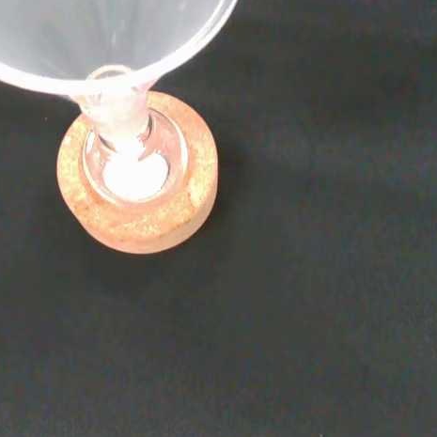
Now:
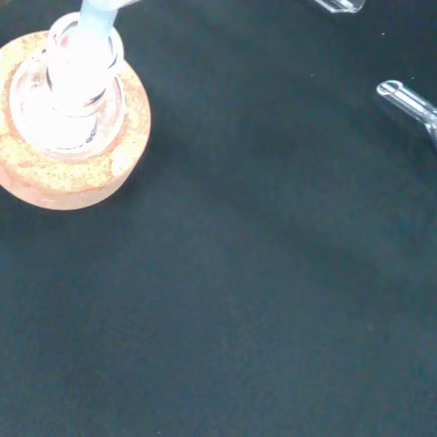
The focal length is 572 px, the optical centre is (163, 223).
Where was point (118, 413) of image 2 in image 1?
[273, 424]
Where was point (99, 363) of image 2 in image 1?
[239, 380]
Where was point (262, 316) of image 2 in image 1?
[393, 291]
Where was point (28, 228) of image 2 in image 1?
[140, 276]
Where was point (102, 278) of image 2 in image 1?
[219, 301]
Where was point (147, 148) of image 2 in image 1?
[222, 169]
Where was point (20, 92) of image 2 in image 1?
[92, 163]
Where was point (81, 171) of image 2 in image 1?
[164, 213]
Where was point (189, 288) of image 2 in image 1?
[306, 285]
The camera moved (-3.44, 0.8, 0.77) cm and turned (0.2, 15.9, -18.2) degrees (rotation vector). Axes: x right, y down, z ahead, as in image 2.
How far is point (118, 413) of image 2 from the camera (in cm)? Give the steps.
In image 1: (273, 424)
Lens distortion: small
Corrected for the turn = (273, 424) rotated by (-0.2, -15.9, 18.2) degrees = (47, 426)
Shift in x = 47 - 118 = -71 px
Pixels from centre = 47 - 163 = -116 px
Depth = (focal length * move right - pixels from centre * move ahead) / shift = (572 * (-3.44) - (-116) * 0.77) / (-71) = (-1967.68 - (-89.32)) / (-71) = -1878.36 / (-71) = 26.5 cm
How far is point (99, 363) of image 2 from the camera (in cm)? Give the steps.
In image 1: (239, 380)
Lens distortion: small
Corrected for the turn = (239, 380) rotated by (-0.2, -15.9, 18.2) degrees = (28, 375)
Shift in x = 28 - 99 = -71 px
Pixels from centre = 28 - 163 = -135 px
Depth = (focal length * move right - pixels from centre * move ahead) / shift = (572 * (-3.44) - (-135) * 0.77) / (-71) = (-1967.68 - (-103.95)) / (-71) = -1863.73 / (-71) = 26.2 cm
